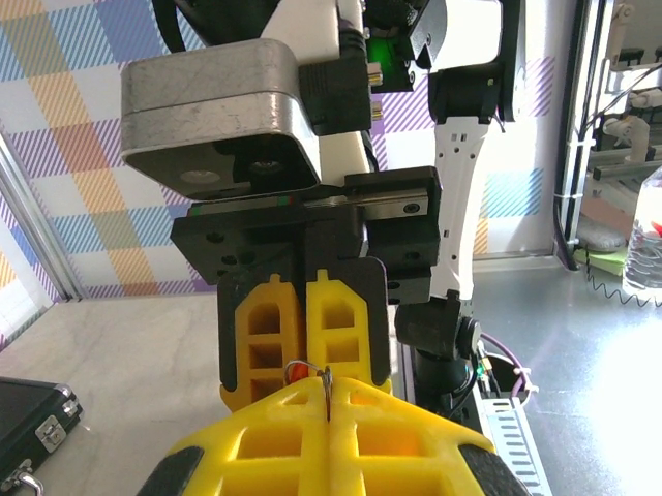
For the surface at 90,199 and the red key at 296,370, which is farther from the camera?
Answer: The surface at 90,199 is the more distant one.
